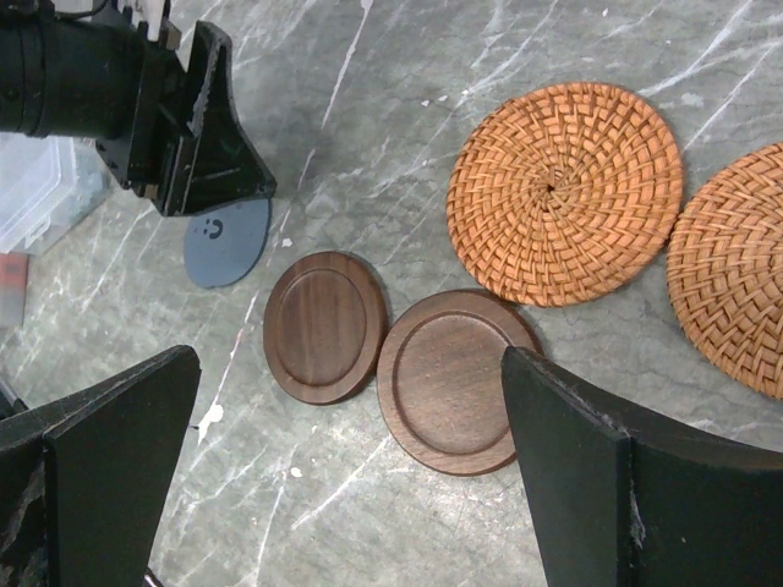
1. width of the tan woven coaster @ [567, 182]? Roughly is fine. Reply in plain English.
The breadth of the tan woven coaster @ [567, 182] is about 4 in.
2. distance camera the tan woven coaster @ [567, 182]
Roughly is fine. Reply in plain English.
From the look of it, the tan woven coaster @ [567, 182] is 10 in from the camera.
